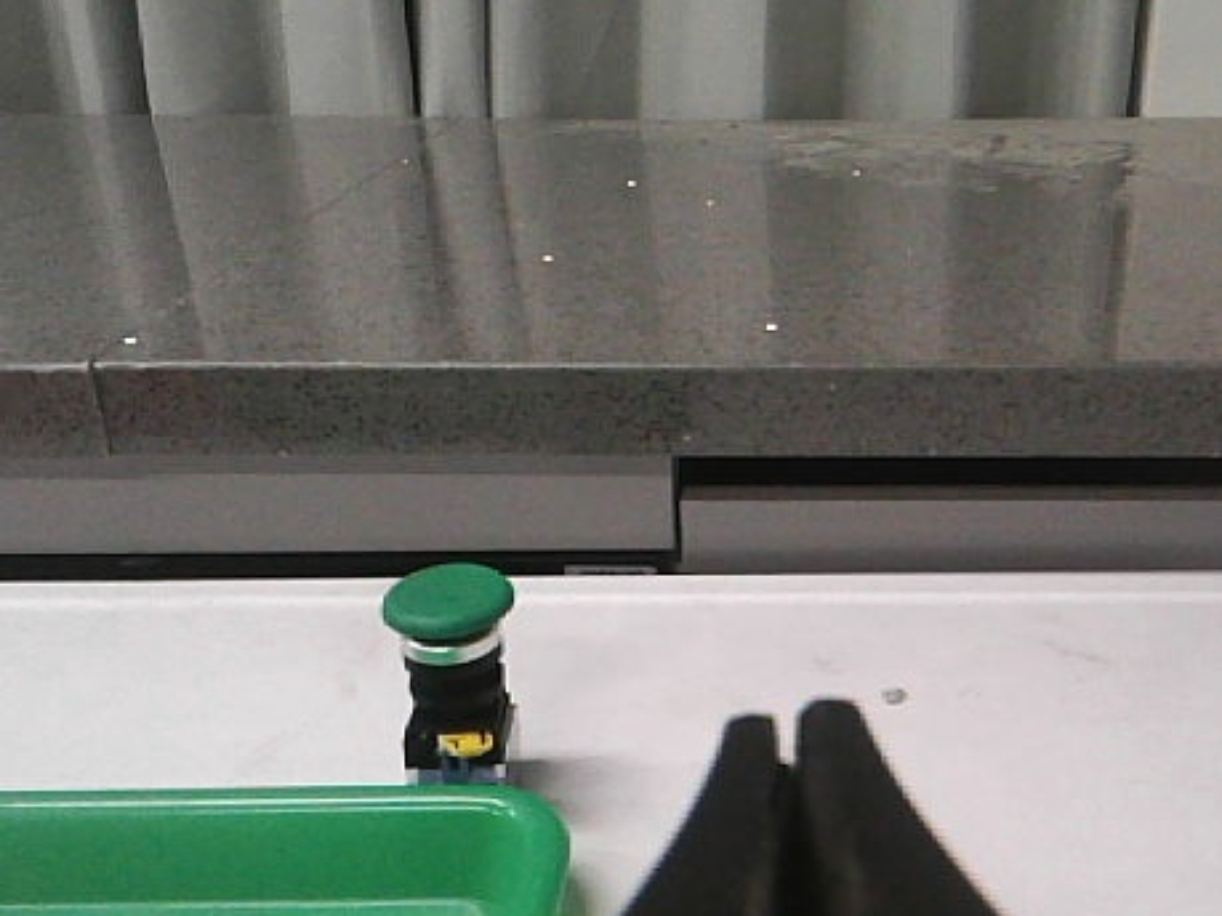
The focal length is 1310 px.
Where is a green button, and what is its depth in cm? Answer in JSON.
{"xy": [448, 600], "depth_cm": 39.4}
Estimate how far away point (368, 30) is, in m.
1.047
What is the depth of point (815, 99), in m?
1.102
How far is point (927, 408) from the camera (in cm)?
53.1
